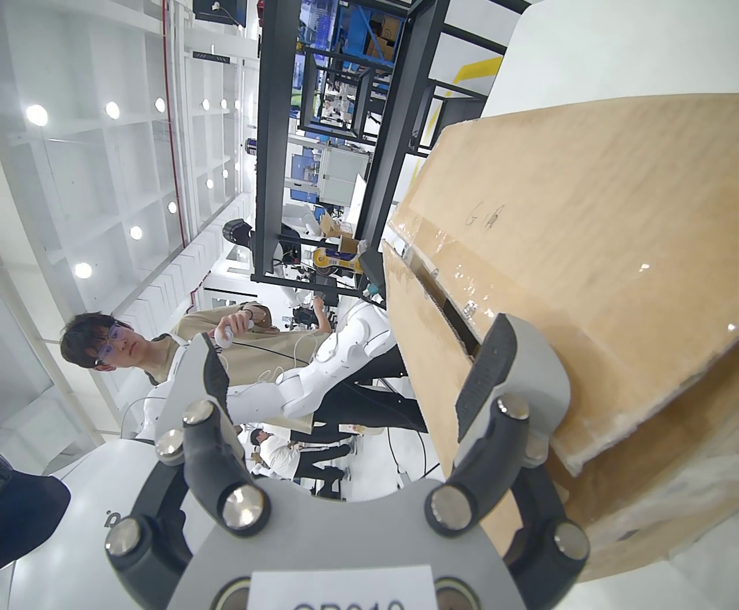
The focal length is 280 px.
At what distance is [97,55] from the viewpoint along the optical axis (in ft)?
9.822

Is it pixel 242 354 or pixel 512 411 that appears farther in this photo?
pixel 242 354

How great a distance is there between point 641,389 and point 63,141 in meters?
4.849

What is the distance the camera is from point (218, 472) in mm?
63

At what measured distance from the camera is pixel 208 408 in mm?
77

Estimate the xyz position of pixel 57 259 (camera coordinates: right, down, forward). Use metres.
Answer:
(-3.591, -0.559, 3.085)

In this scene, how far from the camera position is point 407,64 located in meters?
0.800

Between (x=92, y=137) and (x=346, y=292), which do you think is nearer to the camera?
(x=346, y=292)

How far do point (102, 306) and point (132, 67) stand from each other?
134.78 inches

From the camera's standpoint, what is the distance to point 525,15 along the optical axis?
1.344ft

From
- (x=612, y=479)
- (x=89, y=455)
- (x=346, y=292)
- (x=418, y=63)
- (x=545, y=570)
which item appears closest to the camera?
(x=545, y=570)

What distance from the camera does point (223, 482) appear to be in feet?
0.202

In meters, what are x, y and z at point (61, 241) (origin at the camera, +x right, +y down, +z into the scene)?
(-3.591, -0.781, 3.124)

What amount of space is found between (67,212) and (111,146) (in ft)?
3.571

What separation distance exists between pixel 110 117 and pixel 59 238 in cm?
176.4

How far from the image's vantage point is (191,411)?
3.04 inches

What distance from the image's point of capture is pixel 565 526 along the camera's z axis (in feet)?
0.201

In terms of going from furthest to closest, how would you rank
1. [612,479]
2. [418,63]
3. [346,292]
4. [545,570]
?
[346,292]
[418,63]
[612,479]
[545,570]

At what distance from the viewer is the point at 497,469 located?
0.062m

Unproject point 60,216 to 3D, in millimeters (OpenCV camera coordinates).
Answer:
(-3556, -1065, 3058)

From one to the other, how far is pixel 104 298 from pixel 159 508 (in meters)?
5.290

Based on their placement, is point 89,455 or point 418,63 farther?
point 418,63

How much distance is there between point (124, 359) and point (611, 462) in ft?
4.475
